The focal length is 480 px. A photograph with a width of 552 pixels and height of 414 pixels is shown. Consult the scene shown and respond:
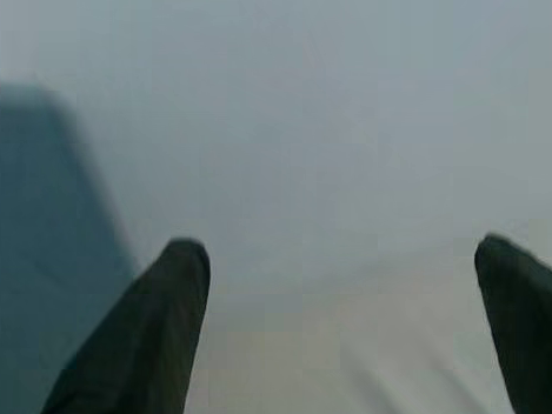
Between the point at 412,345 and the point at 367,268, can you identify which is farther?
the point at 367,268

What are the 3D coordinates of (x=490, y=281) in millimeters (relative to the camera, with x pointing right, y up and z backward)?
(45, -16, -98)

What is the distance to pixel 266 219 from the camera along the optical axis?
78.3 centimetres

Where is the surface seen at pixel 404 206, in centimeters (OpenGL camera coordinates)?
(21.3, 0.1, -78.8)

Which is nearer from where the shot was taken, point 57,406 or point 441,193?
point 57,406

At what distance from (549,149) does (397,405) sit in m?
0.501

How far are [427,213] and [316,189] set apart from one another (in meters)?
0.194

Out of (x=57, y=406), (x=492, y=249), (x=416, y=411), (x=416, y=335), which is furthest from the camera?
(x=416, y=335)

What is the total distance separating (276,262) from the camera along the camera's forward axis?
0.803 metres

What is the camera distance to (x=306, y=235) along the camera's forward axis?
31.28 inches

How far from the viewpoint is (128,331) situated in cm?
7.3

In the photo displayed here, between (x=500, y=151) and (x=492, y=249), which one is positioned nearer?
(x=492, y=249)

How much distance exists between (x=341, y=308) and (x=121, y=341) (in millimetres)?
750

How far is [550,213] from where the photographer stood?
791 mm

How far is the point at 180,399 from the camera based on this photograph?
8.7 centimetres

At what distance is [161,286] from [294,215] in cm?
70.3

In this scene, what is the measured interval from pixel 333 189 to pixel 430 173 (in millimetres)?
162

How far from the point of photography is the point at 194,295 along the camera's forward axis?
0.316 feet

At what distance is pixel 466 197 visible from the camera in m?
0.785

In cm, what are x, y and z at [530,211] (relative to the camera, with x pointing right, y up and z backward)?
(43.2, -0.7, -79.0)

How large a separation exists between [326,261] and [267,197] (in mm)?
151

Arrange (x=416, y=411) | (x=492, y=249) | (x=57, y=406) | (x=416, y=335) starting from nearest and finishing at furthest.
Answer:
(x=57, y=406) → (x=492, y=249) → (x=416, y=411) → (x=416, y=335)

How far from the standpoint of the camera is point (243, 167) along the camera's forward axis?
0.735 metres
